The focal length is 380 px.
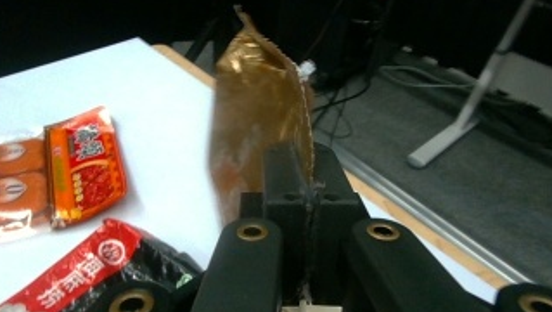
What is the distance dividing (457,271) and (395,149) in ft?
4.001

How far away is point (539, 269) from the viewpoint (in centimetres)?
124.0

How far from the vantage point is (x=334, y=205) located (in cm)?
8.0

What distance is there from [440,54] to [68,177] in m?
2.106

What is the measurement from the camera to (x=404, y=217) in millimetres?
478

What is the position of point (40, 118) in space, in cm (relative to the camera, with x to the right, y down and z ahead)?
(-34.2, -5.4, 52.7)

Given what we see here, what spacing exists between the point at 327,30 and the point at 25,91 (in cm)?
127.7

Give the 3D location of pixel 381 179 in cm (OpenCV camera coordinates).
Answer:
(39.5, 8.8, 143.6)

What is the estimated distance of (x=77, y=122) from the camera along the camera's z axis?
511mm

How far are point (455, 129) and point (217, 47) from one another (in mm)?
1116

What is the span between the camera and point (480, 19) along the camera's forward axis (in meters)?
1.888

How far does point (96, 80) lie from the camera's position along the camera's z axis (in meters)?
0.610

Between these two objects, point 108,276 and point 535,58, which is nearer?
point 108,276

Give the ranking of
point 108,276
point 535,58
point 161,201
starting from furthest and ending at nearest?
1. point 535,58
2. point 161,201
3. point 108,276

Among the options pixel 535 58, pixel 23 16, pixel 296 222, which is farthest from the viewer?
pixel 535 58

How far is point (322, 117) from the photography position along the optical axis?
1707 millimetres

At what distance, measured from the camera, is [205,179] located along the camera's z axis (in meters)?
0.479

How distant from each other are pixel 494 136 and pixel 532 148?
16.0 centimetres

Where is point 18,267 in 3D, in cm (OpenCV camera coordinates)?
(-25.8, 11.2, 36.2)

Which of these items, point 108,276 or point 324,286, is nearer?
point 324,286

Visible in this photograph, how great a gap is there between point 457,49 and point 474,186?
889 mm

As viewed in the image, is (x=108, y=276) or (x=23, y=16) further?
(x=23, y=16)

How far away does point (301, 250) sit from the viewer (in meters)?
0.082
